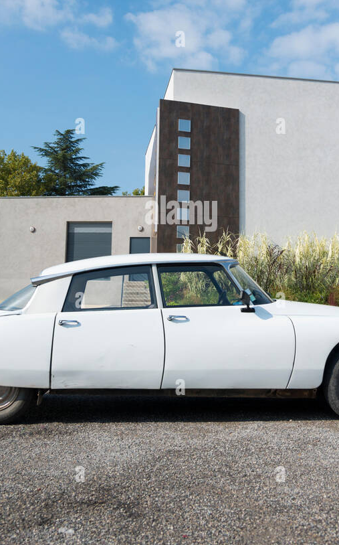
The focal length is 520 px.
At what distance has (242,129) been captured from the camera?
68.2ft

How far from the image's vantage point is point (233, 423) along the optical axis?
14.4 feet

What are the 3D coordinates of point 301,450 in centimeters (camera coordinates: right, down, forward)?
(92, 123, 364)

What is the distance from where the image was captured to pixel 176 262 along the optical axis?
4.57m

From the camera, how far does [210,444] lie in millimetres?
3809

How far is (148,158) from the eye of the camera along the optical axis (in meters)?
27.5

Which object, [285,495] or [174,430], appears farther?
[174,430]

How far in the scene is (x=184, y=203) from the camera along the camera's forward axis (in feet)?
64.8

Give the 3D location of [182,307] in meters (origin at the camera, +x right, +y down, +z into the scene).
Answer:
(0.11, 0.29, 4.34)

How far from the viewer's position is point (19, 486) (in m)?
3.09

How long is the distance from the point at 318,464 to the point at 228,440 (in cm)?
76

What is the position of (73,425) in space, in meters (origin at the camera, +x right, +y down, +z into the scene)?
(-0.81, 1.28, 4.44)

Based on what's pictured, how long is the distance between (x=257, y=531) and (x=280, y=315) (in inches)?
83.8

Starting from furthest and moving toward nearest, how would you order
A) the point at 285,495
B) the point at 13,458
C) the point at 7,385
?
the point at 7,385, the point at 13,458, the point at 285,495

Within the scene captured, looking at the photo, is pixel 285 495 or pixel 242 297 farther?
pixel 242 297

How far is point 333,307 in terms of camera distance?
4.77m

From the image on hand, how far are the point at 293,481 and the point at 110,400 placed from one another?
276 cm

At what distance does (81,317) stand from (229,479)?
5.93 feet

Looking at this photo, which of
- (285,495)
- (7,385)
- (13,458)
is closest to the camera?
(285,495)

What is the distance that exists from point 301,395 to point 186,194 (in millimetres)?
16038

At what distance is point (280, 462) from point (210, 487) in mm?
628

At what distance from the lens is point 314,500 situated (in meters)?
2.82
